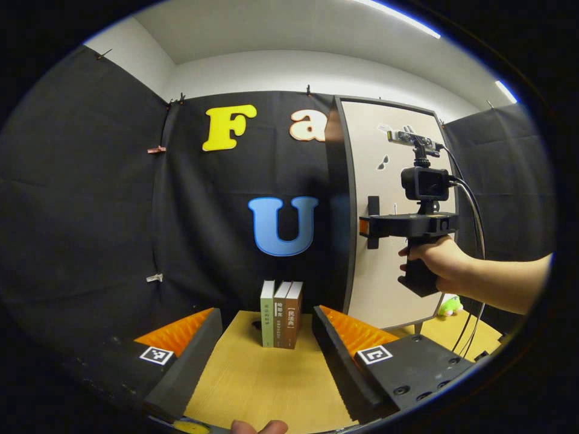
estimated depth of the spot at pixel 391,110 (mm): 485
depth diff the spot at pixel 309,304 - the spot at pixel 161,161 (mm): 153
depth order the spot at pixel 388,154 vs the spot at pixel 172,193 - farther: spot at pixel 172,193
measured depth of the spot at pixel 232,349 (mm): 541
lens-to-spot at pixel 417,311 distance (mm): 489
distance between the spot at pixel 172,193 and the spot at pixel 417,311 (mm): 1176
